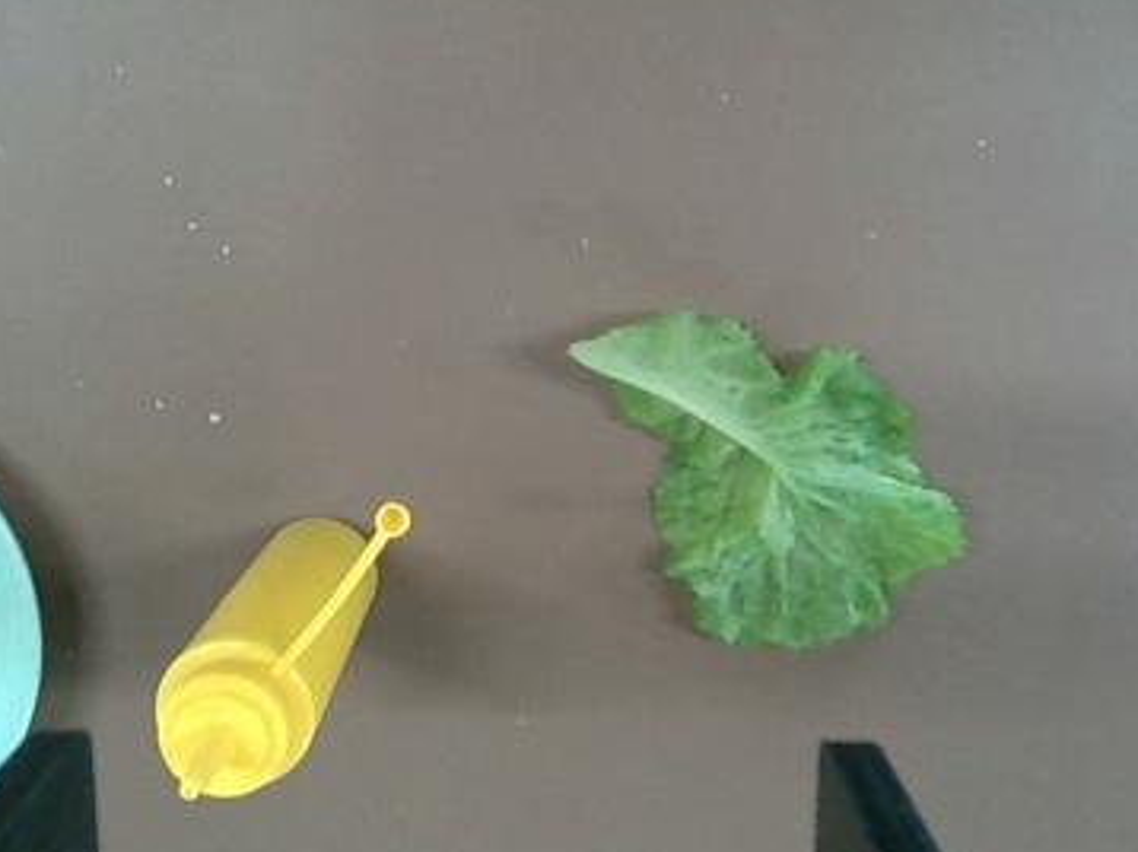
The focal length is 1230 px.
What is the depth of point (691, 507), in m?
0.492
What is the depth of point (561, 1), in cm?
47.5
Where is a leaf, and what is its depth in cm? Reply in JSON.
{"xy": [799, 513], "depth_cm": 47.9}
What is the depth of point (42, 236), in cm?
48.6
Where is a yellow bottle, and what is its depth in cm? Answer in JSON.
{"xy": [246, 694], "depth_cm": 35.3}
